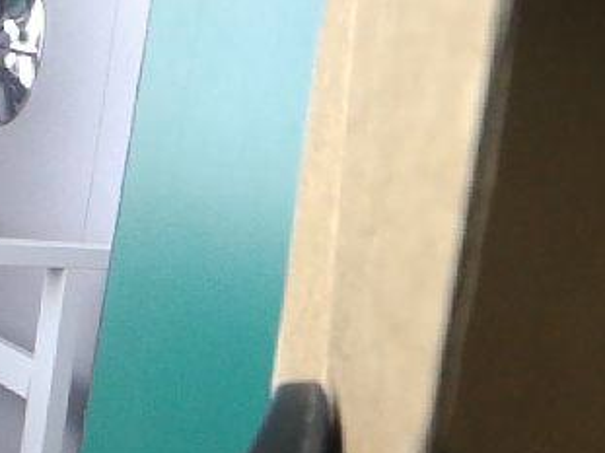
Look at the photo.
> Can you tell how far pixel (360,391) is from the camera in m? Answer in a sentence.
The distance between the lens and pixel (360,391) is 0.09 m.
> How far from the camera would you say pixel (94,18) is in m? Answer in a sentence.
From the viewpoint of this photo, pixel (94,18) is 2.78 m away.
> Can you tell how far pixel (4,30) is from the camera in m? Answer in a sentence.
Measured from the camera, pixel (4,30) is 3.25 m away.
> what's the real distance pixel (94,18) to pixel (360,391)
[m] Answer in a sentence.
The Euclidean distance from pixel (94,18) to pixel (360,391) measures 2.82 m.
